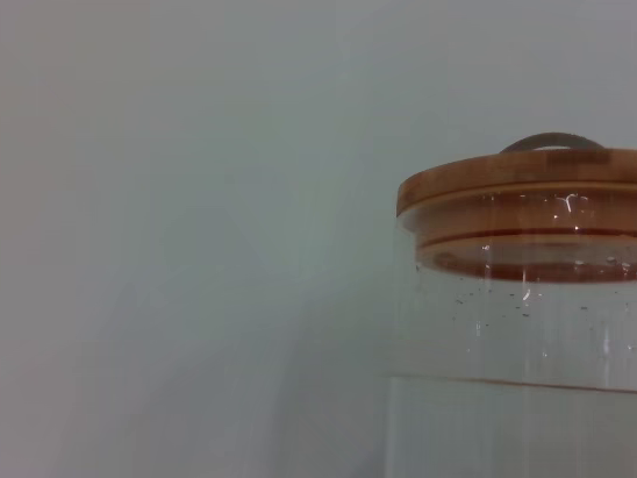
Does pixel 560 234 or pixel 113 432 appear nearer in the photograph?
pixel 560 234

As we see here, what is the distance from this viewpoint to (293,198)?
0.418 meters

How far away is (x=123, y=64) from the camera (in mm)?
427

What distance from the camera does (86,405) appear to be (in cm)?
38.3

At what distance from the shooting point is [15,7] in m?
0.429

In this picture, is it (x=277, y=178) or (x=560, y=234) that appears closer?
(x=560, y=234)

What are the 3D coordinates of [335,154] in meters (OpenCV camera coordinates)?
(0.010, -0.051, 0.426)

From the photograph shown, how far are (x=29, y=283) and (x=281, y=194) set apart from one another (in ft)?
0.497

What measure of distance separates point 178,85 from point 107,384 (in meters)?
0.180

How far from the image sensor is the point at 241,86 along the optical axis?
43.0 cm

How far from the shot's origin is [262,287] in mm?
405

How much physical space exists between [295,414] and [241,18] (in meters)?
0.242

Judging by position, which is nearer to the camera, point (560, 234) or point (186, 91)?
point (560, 234)

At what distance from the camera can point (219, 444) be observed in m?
0.385

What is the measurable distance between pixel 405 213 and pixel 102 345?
7.28 inches

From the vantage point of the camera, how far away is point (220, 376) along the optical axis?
393 mm

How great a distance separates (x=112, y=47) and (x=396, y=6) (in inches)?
6.98

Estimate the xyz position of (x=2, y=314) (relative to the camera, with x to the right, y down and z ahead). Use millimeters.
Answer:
(-175, 42, 389)

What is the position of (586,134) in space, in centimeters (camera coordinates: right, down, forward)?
(16.1, -6.3, 43.8)

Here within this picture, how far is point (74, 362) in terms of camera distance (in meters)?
0.387

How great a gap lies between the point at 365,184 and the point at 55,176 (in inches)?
7.14
